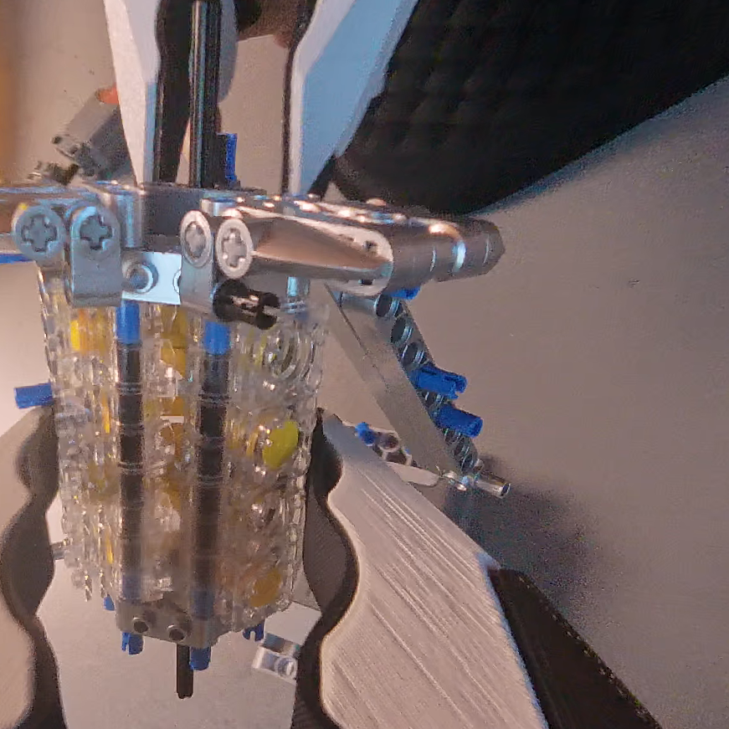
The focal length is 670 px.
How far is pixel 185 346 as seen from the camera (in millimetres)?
111

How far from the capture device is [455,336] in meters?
0.277

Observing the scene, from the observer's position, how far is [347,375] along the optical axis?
275 mm

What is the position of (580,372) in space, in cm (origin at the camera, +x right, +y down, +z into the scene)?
(6.8, 0.6, 26.1)

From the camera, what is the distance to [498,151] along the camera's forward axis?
0.292 meters

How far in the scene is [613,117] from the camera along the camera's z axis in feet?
0.972

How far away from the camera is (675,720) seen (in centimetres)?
20.4

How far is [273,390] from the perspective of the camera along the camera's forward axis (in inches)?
4.54

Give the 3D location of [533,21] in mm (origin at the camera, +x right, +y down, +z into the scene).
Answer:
(55, -126, 312)

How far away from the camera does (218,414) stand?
0.364 ft

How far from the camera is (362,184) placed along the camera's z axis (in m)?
0.304

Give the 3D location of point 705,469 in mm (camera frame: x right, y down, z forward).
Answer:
(98, 36, 238)

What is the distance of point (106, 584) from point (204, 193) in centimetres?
7.4
